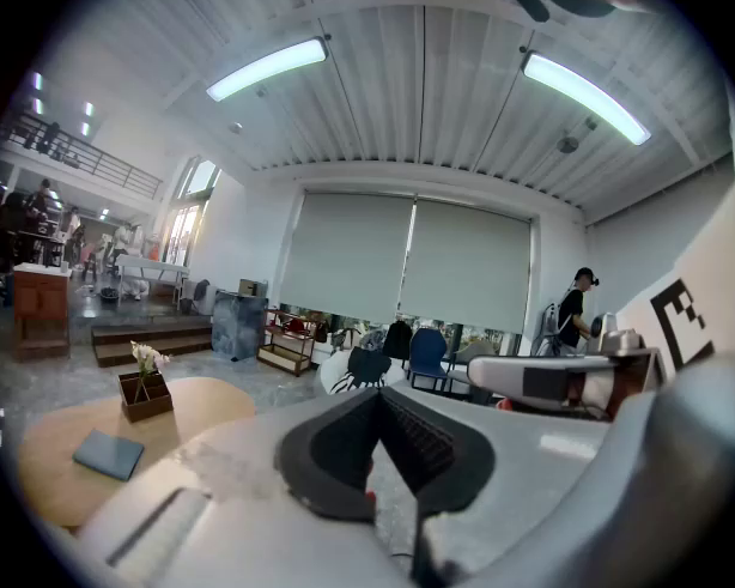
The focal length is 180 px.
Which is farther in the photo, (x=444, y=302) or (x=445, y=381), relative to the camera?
(x=444, y=302)

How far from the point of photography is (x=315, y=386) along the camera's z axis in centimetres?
151.9

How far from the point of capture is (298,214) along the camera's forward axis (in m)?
2.54

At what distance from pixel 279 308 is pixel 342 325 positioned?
981mm

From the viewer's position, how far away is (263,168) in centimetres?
243.2

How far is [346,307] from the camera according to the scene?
2346mm

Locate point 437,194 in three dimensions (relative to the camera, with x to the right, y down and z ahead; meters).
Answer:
(0.939, -1.352, 2.171)

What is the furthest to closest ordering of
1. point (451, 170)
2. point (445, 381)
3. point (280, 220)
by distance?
point (280, 220), point (451, 170), point (445, 381)

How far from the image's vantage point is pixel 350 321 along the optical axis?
241.8 centimetres

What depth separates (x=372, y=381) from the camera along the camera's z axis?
1.68 meters

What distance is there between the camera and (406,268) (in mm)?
2258

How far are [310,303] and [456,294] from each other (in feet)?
6.35

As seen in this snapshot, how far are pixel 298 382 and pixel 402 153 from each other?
296.7 centimetres

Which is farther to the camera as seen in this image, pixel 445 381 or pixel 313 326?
pixel 313 326

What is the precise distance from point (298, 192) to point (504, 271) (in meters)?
3.16

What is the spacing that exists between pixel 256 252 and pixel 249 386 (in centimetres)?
185.5

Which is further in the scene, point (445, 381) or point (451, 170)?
point (451, 170)

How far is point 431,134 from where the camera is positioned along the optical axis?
60.41 inches

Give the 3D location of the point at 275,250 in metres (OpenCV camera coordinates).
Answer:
(-1.289, -0.608, 2.366)

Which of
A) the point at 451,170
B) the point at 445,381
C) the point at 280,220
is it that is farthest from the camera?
the point at 280,220

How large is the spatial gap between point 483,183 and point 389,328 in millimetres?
2294

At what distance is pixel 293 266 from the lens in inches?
97.93

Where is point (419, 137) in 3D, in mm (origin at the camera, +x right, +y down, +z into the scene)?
(571, -1772, 1616)
